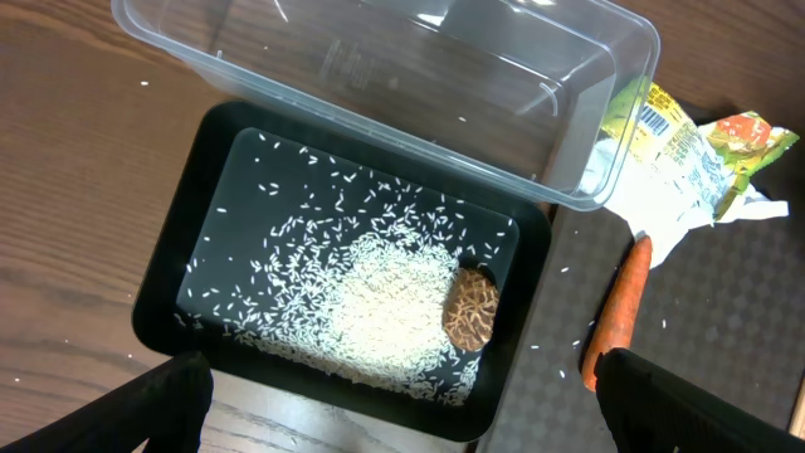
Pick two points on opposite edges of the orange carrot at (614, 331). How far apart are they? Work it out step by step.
True size ≈ 13.7 cm
Edge pixels: (592, 390), (649, 239)
Size in pixels = √((649 - 592)² + (390 - 239)²) = 161 px
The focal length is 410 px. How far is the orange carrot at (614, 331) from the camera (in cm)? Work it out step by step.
Depth = focal length × true size / size in pixels = 410 × 13.7 / 161 = 34.9 cm
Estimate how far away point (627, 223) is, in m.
0.35
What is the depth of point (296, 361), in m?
0.33
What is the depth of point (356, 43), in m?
0.34
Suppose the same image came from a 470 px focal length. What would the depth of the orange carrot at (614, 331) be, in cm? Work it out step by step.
Depth = focal length × true size / size in pixels = 470 × 13.7 / 161 = 40.0 cm
